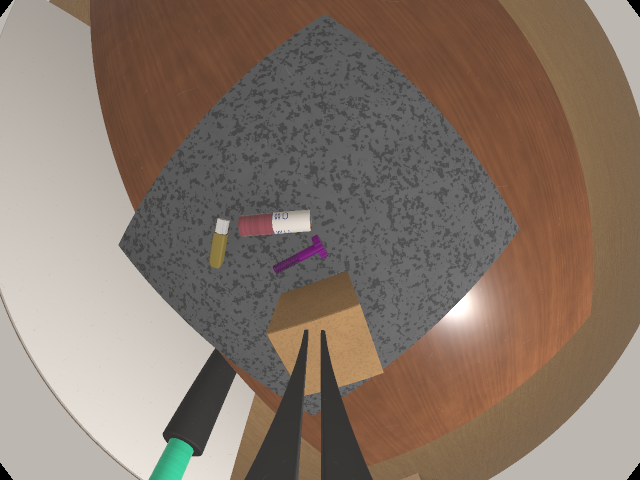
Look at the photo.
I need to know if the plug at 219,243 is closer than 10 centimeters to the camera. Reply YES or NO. NO
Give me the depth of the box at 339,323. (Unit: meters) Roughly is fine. about 0.18 meters
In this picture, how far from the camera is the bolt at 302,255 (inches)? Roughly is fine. about 9 inches
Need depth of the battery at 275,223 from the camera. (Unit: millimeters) about 225 millimeters
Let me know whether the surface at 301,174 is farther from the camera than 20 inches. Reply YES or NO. NO
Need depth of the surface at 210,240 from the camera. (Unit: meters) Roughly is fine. about 0.25 meters
